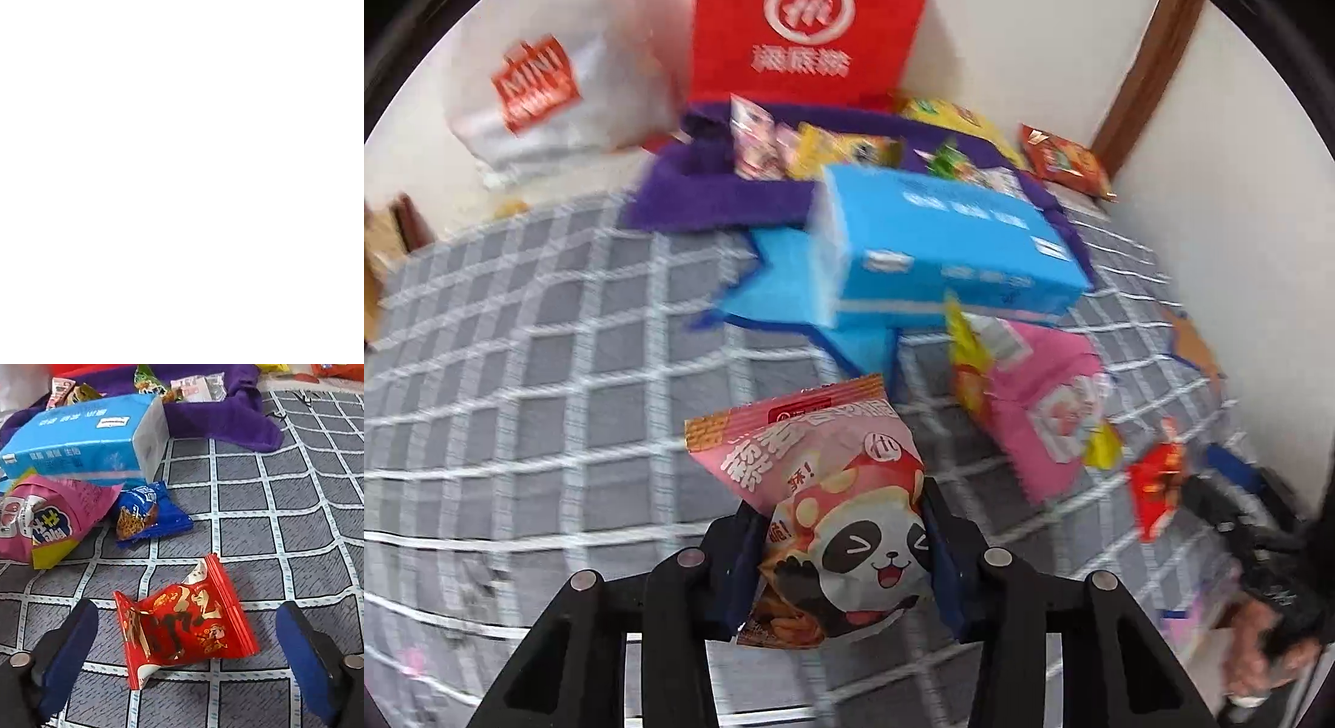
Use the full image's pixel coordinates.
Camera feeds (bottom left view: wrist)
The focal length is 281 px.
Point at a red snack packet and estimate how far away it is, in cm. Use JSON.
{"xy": [182, 626], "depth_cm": 13.7}
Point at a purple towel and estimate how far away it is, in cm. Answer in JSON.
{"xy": [218, 416], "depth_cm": 25.5}
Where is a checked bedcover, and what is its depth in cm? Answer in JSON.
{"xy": [317, 512], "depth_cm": 18.9}
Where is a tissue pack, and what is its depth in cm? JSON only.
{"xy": [86, 439], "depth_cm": 20.3}
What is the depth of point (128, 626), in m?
0.13
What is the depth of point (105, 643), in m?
0.15
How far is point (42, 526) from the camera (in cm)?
16.1
